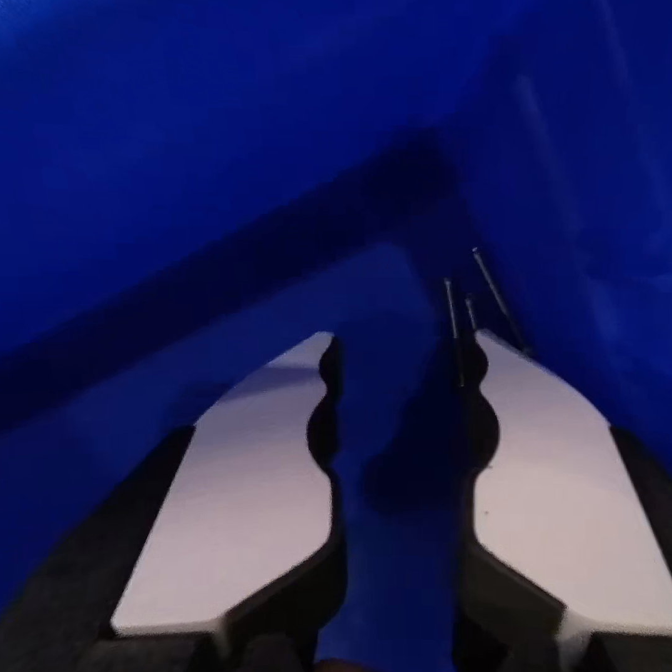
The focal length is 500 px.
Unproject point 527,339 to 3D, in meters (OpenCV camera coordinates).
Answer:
(0.058, 0.002, 0.144)

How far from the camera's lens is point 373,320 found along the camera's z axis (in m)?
0.149

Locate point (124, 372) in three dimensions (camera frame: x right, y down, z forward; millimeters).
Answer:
(-59, 12, 155)

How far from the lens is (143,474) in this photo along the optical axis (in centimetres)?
8.7

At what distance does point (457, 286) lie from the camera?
0.145m

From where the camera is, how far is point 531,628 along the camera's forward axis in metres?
0.060

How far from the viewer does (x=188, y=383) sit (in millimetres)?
155

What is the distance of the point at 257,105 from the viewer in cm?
7.4

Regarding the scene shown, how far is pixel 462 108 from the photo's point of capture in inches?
4.53

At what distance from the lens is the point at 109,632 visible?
2.47 inches

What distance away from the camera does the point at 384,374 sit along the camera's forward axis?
0.152 metres
